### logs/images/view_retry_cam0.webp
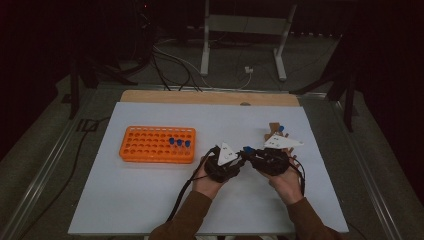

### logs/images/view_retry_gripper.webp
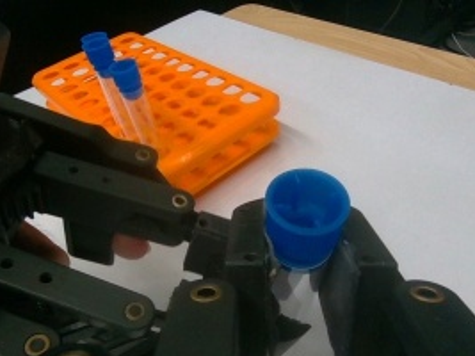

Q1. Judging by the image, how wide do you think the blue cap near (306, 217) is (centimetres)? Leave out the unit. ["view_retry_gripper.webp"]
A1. 1.7

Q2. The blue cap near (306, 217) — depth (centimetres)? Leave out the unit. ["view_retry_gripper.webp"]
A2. 9.5

